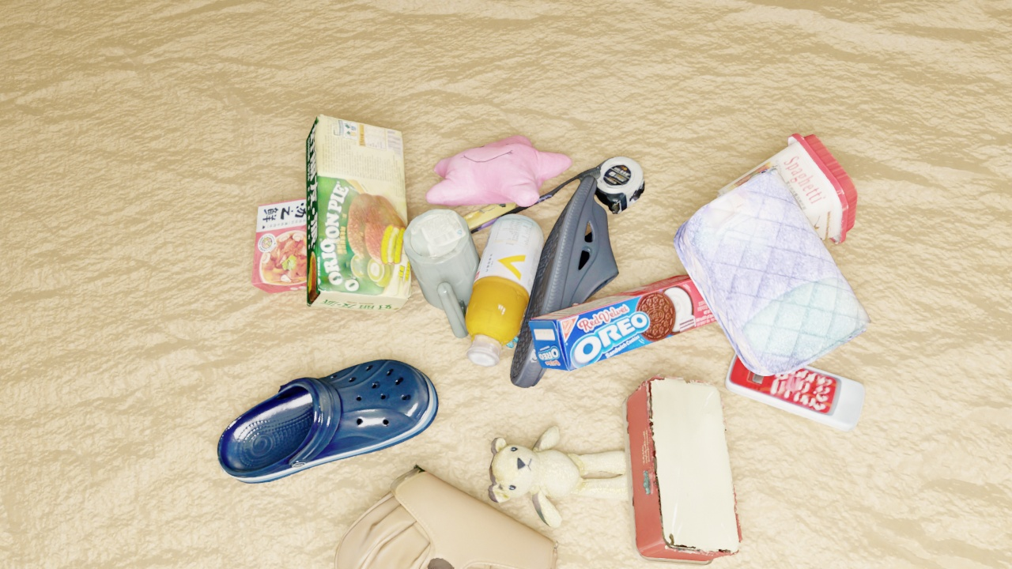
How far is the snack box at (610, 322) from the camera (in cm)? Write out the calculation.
Opposite edges: (535, 351), (704, 299)
Actual span across the view: about 18.8 cm
Apparent span = sqrt((704 - 535)^2 + (351 - 299)^2) = 177 px
Focal length: about 730 px
Distance = focal length * actual span / apparent span = 730 * 18.8 / 177 = 77.5 cm
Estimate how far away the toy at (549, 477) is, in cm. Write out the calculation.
Opposite edges: (491, 445), (628, 496)
Actual span across the view: about 14.8 cm
Apparent span = sqrt((628 - 491)^2 + (496 - 445)^2) = 146 px
Distance = focal length * actual span / apparent span = 730 * 14.8 / 146 = 74.0 cm
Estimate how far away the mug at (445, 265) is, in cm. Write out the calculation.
Opposite edges: (417, 215), (465, 337)
Actual span across the view: about 15.5 cm
Apparent span = sqrt((465 - 417)^2 + (337 - 215)^2) = 131 px
Distance = focal length * actual span / apparent span = 730 * 15.5 / 131 = 86.4 cm
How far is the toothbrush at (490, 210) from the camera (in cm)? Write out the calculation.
Opposite edges: (467, 224), (599, 168)
Actual span across the view: about 18.3 cm
Apparent span = sqrt((599 - 467)^2 + (224 - 168)^2) = 143 px
Distance = focal length * actual span / apparent span = 730 * 18.3 / 143 = 93.4 cm
